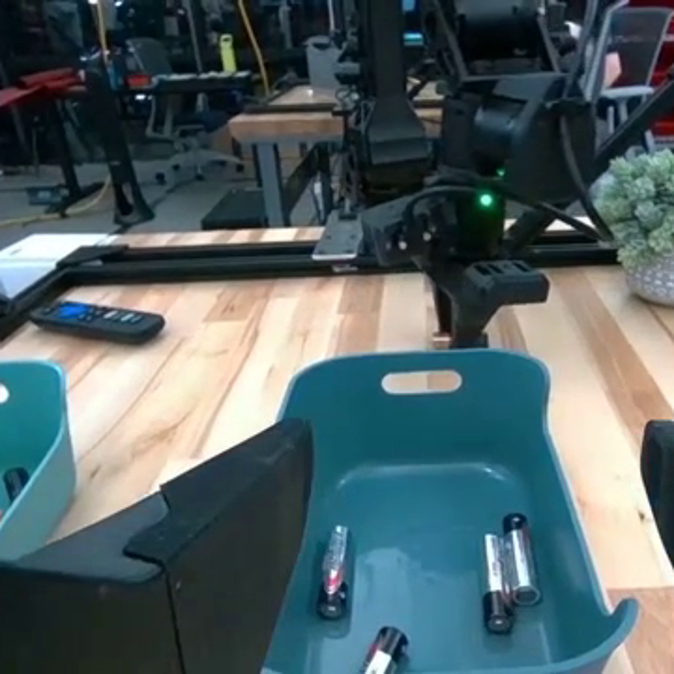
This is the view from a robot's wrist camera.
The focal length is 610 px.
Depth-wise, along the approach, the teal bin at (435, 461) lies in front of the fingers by 24 centimetres.
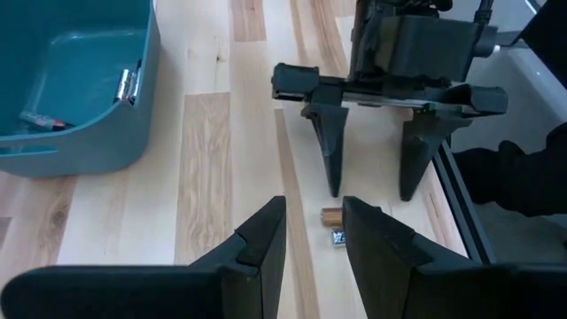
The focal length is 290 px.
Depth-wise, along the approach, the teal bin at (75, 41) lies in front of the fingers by 25 centimetres.
